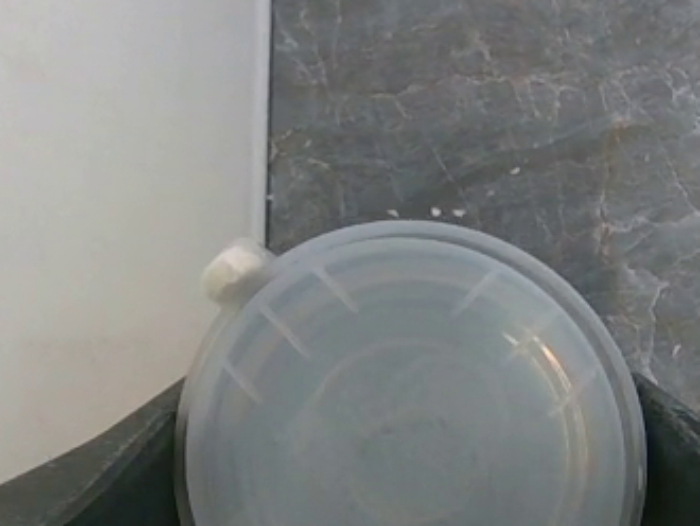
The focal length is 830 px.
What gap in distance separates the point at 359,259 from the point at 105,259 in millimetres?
63

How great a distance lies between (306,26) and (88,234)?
152 millimetres

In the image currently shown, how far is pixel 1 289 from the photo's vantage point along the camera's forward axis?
0.417 feet

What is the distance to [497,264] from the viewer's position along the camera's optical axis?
0.381 feet

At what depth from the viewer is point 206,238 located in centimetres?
21.4

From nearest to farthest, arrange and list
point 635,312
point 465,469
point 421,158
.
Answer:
point 465,469 → point 635,312 → point 421,158

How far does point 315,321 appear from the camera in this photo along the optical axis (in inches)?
4.55

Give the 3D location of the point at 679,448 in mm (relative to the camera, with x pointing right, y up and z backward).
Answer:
(43, -24, -103)

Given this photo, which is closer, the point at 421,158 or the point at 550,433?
the point at 550,433

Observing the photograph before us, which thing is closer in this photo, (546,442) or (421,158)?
(546,442)

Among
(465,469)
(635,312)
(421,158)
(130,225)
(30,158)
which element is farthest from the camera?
(421,158)

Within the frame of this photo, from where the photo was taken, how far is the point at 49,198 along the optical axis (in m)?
0.14

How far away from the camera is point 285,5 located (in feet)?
0.93

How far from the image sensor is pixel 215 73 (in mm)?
225

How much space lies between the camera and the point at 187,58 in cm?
20.6

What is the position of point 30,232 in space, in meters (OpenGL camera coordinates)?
(-0.050, 0.005, -0.135)

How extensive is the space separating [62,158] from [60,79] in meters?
0.01

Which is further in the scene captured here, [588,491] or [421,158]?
[421,158]

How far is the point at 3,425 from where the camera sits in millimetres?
126

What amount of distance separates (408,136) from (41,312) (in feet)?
0.51

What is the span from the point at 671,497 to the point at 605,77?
0.604 feet

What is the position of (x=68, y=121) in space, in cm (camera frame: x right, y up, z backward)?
(-4.8, 2.4, -14.8)

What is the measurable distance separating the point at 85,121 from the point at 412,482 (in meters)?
0.09
